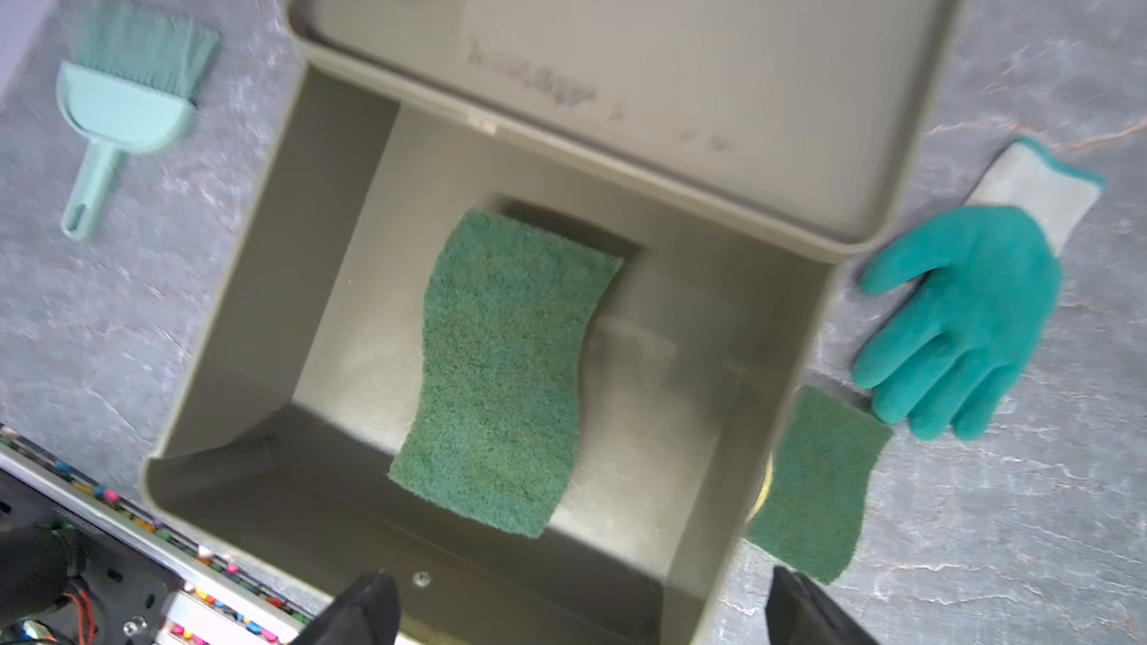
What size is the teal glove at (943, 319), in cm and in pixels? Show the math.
Real size ≈ 16.5 cm
Edge pixels: (895, 424), (997, 206)
Apparent size = √((997 − 895)² + (424 − 206)²) = 241 px
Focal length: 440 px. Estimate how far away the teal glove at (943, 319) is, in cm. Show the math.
Distance from the camera = focal length × real size / apparent size = 440 × 16.5 / 241 = 30.1 cm
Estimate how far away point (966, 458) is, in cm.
32.2
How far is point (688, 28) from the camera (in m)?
0.14
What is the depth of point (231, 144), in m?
0.37
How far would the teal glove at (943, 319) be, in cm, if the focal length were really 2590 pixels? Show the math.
Distance from the camera = focal length × real size / apparent size = 2590 × 16.5 / 241 = 177.3 cm
